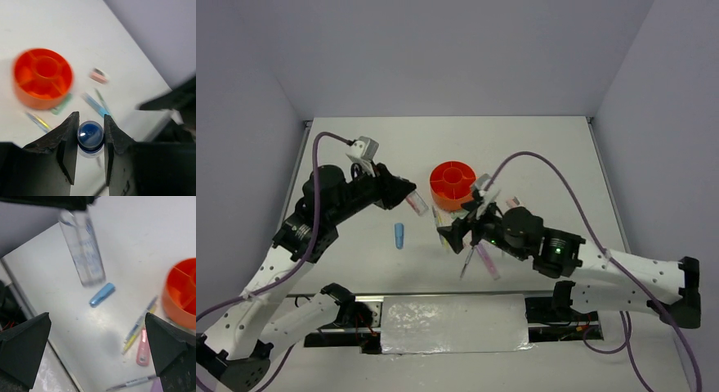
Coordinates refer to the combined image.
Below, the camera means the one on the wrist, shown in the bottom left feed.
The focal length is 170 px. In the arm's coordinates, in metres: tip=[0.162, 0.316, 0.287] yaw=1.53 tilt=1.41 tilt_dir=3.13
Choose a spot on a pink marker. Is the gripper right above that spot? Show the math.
Pink marker: pixel (142, 353)
Spot straight below the gripper: (121, 362)
Gap right in the picture ≈ 0.047 m
Gap up in the picture ≈ 0.018 m
Picture right, in the arm's axes = (cos(yaw), sin(yaw)) = (cos(1.53), sin(1.53)) = (0.041, 0.999)
Picture up, in the arm's axes = (-sin(yaw), cos(yaw)) = (-0.999, 0.041)
Move = gap right × picture right + gap up × picture up = 0.047 × (0.041, 0.999) + 0.018 × (-0.999, 0.041) = (-0.016, 0.048) m
Goal = tip + move = (0.162, 0.316) + (-0.016, 0.048) = (0.146, 0.364) m
Length of the move = √((-0.016)² + 0.048²) = 0.051 m
Lined up (within 0.02 m)? 0.051 ≥ 0.02, so no
